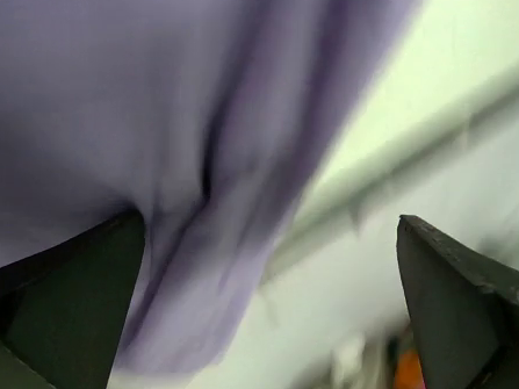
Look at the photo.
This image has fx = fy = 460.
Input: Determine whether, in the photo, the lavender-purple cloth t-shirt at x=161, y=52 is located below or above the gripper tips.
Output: Above.
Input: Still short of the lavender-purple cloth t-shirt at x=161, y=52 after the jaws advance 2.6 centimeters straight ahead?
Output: No.
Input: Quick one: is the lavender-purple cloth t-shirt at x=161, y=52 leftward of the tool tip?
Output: Yes.
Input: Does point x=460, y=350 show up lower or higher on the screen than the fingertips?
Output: Lower.
